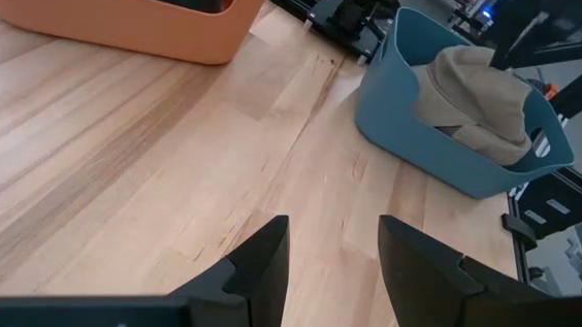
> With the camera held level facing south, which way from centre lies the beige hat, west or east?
west
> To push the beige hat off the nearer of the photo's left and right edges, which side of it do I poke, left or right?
left
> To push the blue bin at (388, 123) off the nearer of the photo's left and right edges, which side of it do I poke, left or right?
left
